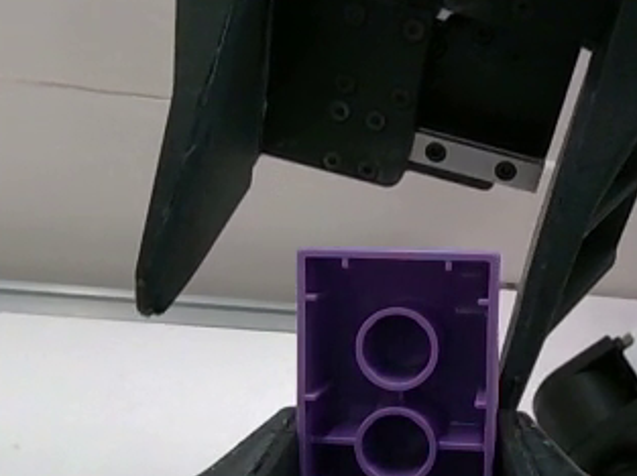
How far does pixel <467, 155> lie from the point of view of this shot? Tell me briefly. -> Looks like 0.211 m.
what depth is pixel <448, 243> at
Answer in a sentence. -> It's about 0.724 m away.
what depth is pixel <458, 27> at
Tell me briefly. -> Around 0.195 m.
